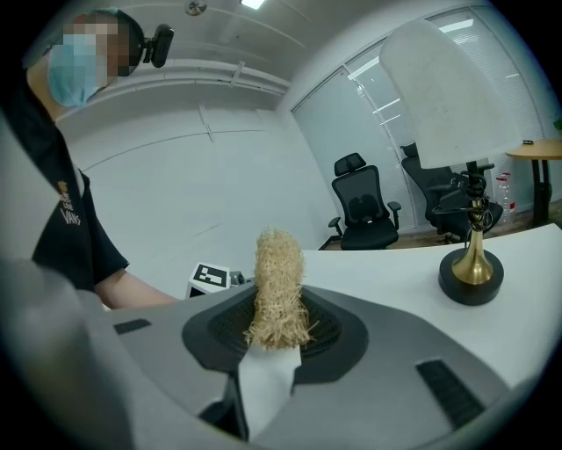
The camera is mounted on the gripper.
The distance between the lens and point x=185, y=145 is 1.17 m.
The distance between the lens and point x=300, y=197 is 1.99 m.
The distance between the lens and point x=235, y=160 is 1.49 m.
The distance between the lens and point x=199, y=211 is 1.20 m.
